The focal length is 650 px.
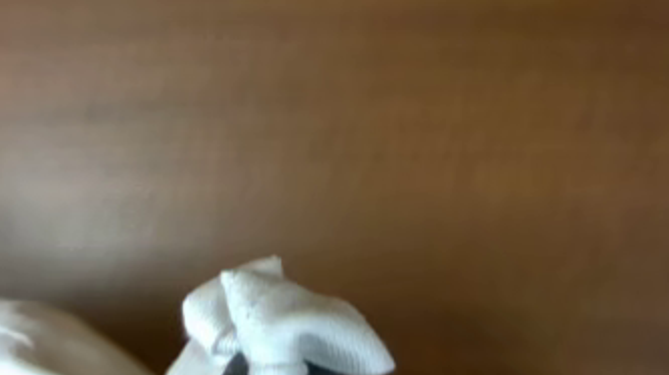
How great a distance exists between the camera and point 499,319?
261mm

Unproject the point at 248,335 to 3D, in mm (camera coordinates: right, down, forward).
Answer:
(-12, 20, 91)

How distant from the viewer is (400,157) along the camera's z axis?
0.273 m

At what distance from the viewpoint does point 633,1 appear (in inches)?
10.08

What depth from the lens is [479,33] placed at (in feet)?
0.882

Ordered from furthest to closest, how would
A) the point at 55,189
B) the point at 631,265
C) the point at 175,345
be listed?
1. the point at 55,189
2. the point at 175,345
3. the point at 631,265

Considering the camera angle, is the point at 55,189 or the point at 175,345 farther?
the point at 55,189

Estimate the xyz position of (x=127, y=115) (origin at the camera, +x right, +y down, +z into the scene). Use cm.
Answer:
(-9.9, -3.5, 30.4)

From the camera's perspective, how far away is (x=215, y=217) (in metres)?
0.291

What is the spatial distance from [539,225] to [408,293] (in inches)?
2.27

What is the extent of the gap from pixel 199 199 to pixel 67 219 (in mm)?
70

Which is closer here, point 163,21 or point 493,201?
point 493,201

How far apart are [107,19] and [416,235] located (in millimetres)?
182

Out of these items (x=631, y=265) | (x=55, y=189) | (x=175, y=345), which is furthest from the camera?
(x=55, y=189)

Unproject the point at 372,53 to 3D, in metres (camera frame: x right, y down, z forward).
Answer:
(0.016, -0.058, 0.279)

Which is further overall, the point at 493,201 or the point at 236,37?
the point at 236,37

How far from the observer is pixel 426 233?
0.269 metres

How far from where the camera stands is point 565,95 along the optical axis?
260mm

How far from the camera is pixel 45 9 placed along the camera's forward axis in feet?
1.048

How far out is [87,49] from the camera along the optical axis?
1.024 feet

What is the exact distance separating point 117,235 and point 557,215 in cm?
19.3

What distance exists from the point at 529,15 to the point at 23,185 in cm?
24.9

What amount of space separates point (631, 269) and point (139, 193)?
20.9 centimetres
